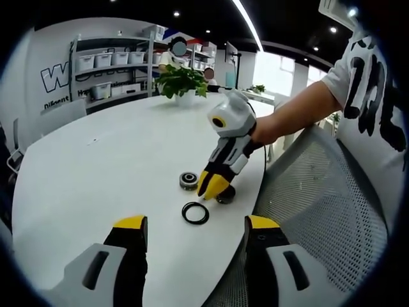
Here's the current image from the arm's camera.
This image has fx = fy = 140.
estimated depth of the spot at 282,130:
248 mm
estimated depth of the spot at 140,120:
628 mm
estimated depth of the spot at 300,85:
3615 mm
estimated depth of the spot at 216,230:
203 mm
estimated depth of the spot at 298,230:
152 mm
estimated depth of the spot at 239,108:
221 mm
